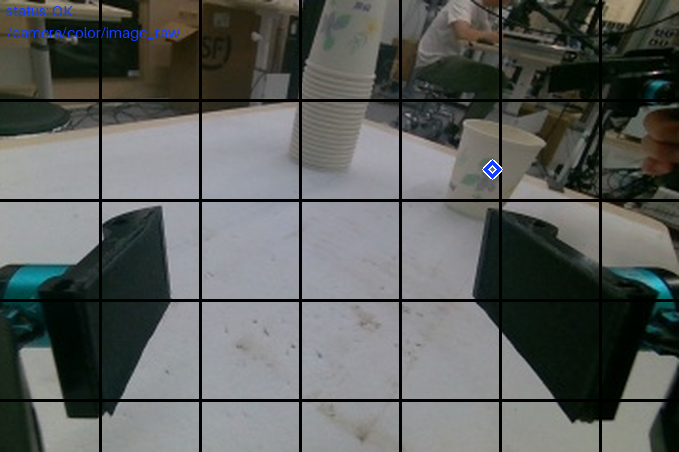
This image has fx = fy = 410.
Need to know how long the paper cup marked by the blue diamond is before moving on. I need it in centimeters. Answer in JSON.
{"value_cm": 9}
